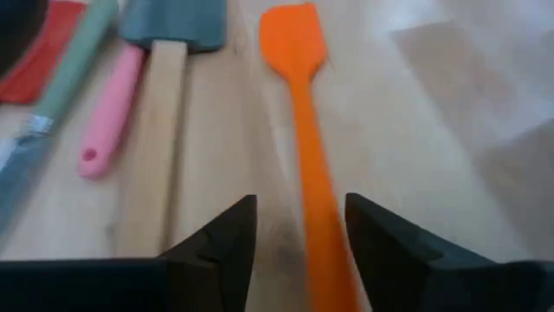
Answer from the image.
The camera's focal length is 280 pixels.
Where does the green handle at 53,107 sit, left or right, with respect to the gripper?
left
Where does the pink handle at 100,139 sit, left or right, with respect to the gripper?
left
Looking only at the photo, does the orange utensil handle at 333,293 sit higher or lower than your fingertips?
lower
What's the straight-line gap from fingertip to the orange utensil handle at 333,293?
~1.3 in
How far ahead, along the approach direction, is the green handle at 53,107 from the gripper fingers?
~2.1 in
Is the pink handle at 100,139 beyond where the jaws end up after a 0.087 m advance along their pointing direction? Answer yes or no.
no
